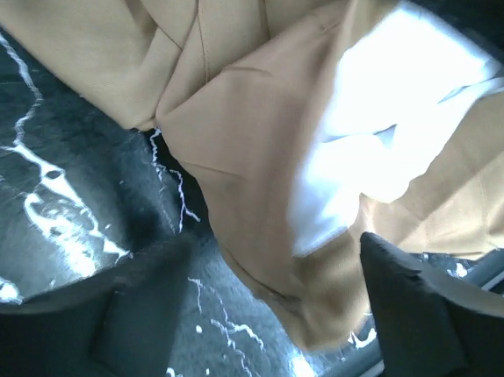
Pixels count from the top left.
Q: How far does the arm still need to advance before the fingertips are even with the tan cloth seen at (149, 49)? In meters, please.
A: 0.073 meters
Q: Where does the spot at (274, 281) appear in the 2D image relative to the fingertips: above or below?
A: below
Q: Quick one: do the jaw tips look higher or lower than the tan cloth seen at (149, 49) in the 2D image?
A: lower
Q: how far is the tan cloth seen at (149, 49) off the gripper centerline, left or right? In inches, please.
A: left by 2.4 inches
